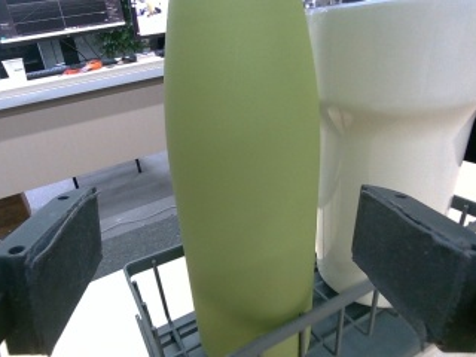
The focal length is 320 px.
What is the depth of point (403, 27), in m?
0.138
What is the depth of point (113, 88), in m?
1.376
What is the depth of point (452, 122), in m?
0.155
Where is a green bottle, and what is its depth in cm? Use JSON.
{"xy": [243, 119], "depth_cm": 11.5}
